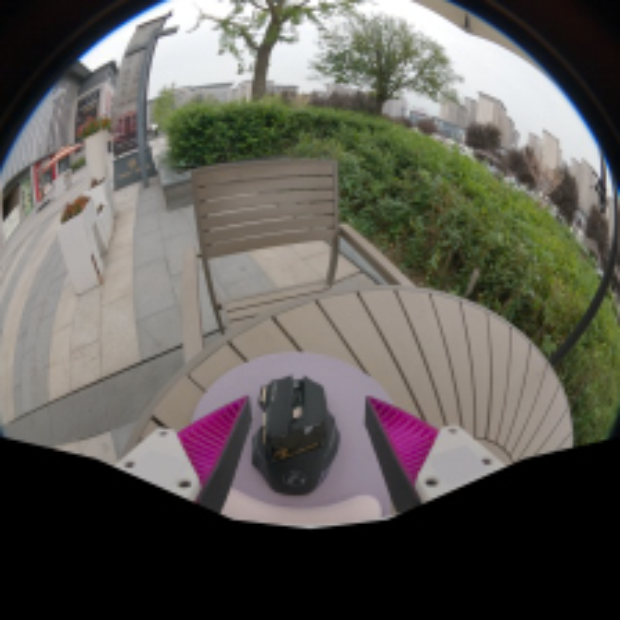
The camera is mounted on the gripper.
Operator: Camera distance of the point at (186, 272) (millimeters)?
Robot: 611 mm
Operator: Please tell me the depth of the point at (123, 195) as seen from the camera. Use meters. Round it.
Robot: 2.78 m
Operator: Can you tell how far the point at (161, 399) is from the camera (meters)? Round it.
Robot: 0.23 m
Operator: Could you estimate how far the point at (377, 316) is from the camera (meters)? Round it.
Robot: 0.37 m
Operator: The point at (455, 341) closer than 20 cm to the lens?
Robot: no
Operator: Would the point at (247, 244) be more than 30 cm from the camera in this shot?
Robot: yes
